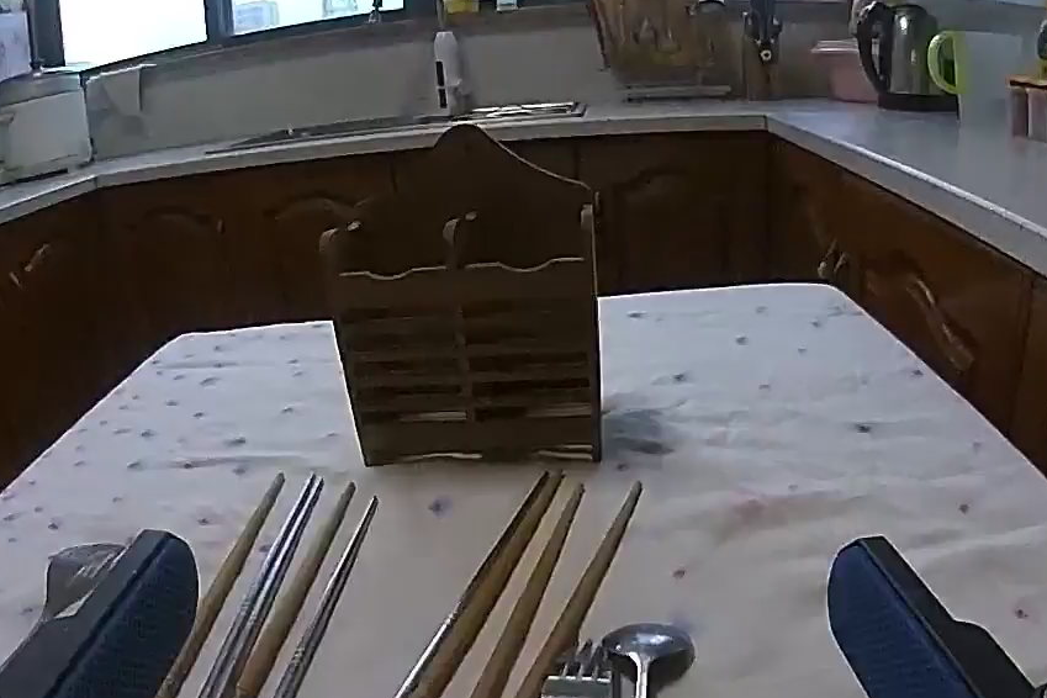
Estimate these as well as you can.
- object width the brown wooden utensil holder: 138mm
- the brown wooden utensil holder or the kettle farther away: the kettle
